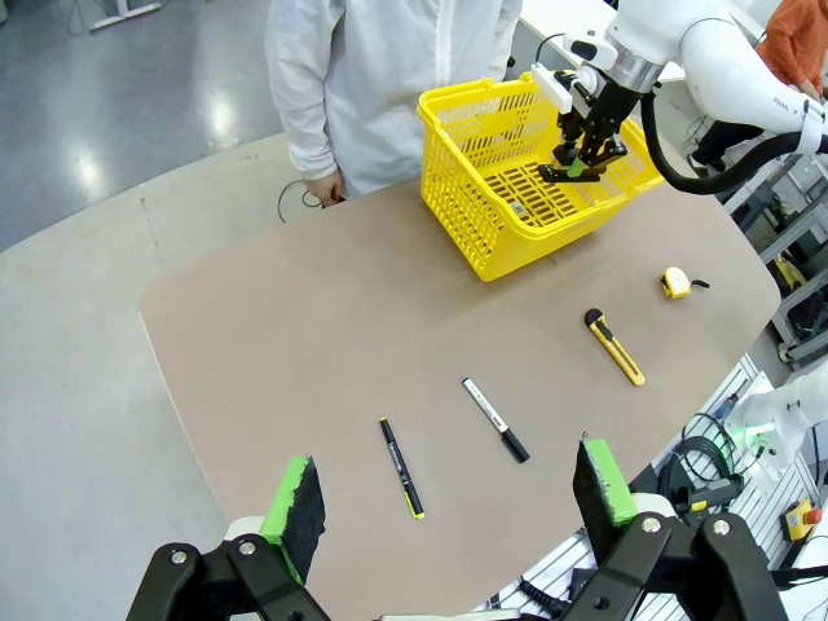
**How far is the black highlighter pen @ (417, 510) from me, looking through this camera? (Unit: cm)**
54.1 centimeters

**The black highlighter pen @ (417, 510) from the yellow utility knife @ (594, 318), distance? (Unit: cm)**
40.3 centimeters

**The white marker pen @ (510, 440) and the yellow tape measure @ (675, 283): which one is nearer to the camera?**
the white marker pen

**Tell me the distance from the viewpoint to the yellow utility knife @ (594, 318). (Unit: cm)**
70.7 centimeters

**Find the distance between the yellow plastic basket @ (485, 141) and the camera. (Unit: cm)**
73.2 centimeters

